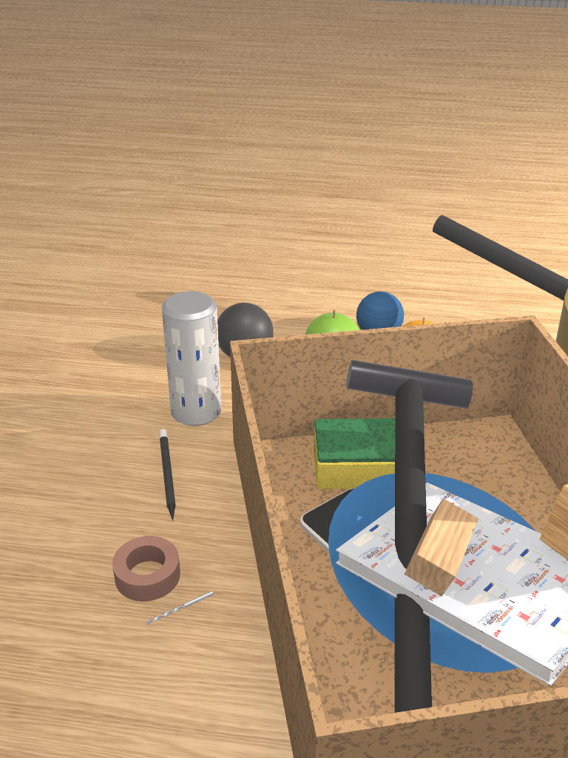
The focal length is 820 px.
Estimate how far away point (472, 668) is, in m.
0.581
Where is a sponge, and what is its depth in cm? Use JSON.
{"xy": [353, 451], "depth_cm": 75.5}
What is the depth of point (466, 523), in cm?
60.4
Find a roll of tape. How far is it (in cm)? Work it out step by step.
Position in the image: (150, 582)
Endpoints: (113, 572), (179, 564)
Size in the image = √((179 - 113)² + (572 - 564)²) = 66 px
Actual size ≈ 5.3 cm
Depth = focal length · actual size / size in the image = 820 · 5.3 / 66 = 65.8 cm
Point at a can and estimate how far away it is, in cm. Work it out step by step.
Position in the image: (192, 357)
Endpoints: (188, 291), (194, 425)
Size in the image = √((194 - 188)² + (425 - 291)²) = 134 px
Actual size ≈ 13.9 cm
Depth = focal length · actual size / size in the image = 820 · 13.9 / 134 = 85.1 cm
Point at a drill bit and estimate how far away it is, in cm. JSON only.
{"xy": [183, 605], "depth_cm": 65.9}
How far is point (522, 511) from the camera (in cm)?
74.9
